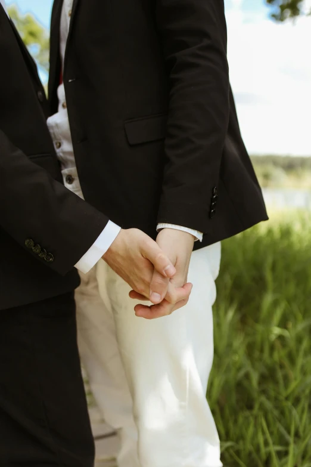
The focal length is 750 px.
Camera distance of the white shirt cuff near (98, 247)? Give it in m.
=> 1.281 m
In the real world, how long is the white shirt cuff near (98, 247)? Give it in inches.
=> 3.9 in
